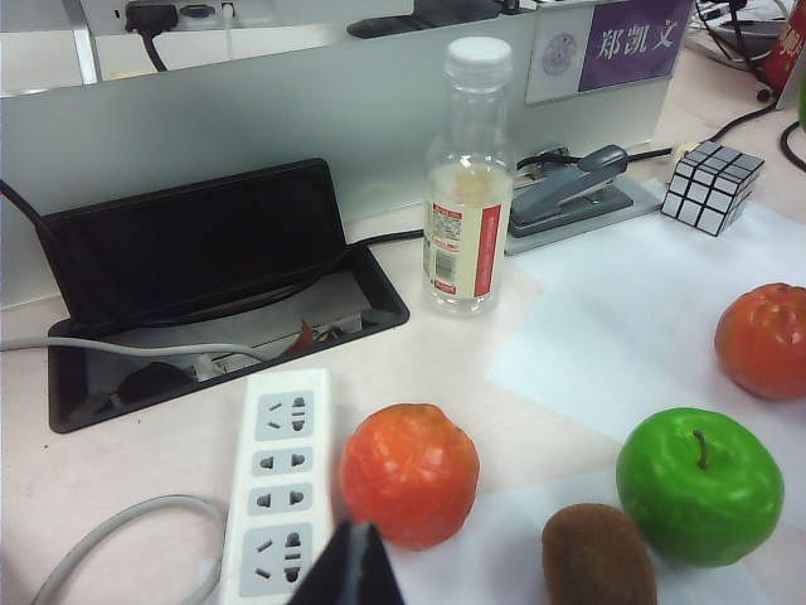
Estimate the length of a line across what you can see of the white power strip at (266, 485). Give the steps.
True span ≈ 5.5 cm
Endpoints: (232, 482), (330, 493)
Span in the image = √((330 - 232)² + (493 - 482)²) = 99 px
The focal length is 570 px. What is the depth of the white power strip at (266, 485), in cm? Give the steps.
Depth = focal length · true span / span in the image = 570 · 5.5 / 99 = 31.7 cm
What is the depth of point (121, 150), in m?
0.426
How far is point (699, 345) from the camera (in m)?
0.438
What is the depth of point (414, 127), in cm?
51.9
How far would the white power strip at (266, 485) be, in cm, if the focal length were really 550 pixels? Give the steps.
Depth = focal length · true span / span in the image = 550 · 5.5 / 99 = 30.6 cm
